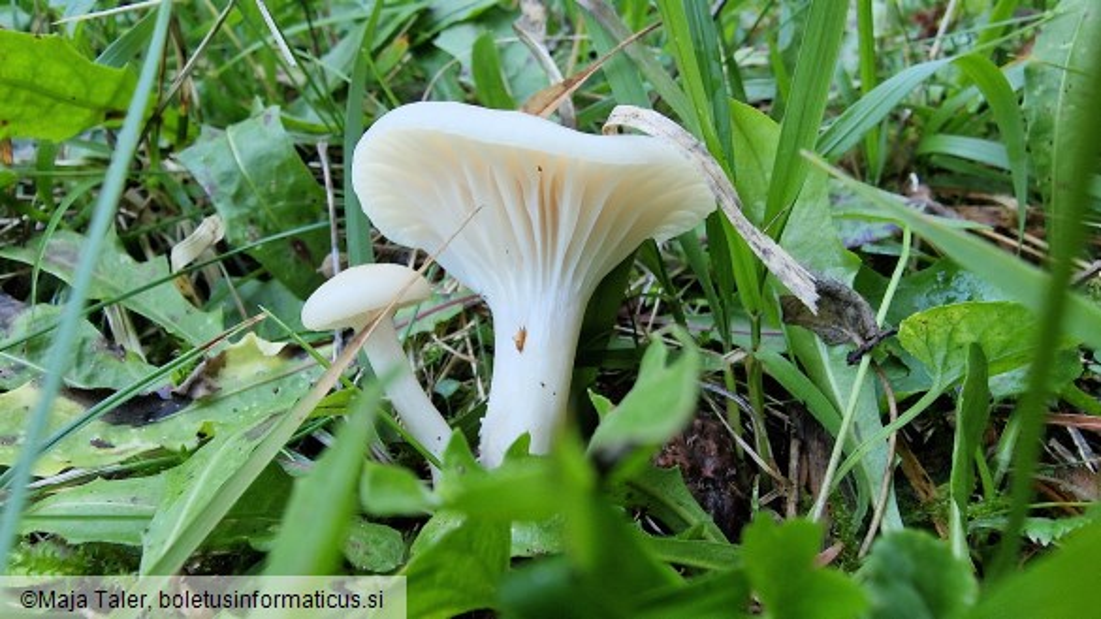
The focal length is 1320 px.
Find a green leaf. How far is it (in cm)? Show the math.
Position in the image: (143, 505)
Edge pixels: (23, 516), (283, 507)
Span in the image = √((283 − 23)² + (516 − 507)²) = 260 px
True span ≈ 3.4 cm
Depth = focal length × true span ÷ span in the image = 1320 × 3.4 ÷ 260 = 17.3 cm
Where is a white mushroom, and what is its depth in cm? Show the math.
Position in the image: (522, 230)
Edge pixels: (435, 102), (563, 418)
Span in the image = √((563 − 435)² + (418 − 102)²) = 341 px
True span ≈ 5.0 cm
Depth = focal length × true span ÷ span in the image = 1320 × 5.0 ÷ 341 = 19.4 cm
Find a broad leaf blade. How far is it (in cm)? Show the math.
Position in the image: (264, 196)
Edge pixels: (226, 128), (315, 286)
Span in the image = √((315 − 226)² + (286 − 128)²) = 181 px
True span ≈ 3.3 cm
Depth = focal length × true span ÷ span in the image = 1320 × 3.3 ÷ 181 = 24.1 cm
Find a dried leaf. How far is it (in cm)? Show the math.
Position in the image: (723, 196)
Edge pixels: (633, 106), (817, 300)
Span in the image = √((817 − 633)² + (300 − 106)²) = 267 px
True span ≈ 3.7 cm
Depth = focal length × true span ÷ span in the image = 1320 × 3.7 ÷ 267 = 18.3 cm
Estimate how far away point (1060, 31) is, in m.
0.236
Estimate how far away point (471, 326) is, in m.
0.222
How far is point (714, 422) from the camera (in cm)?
19.7
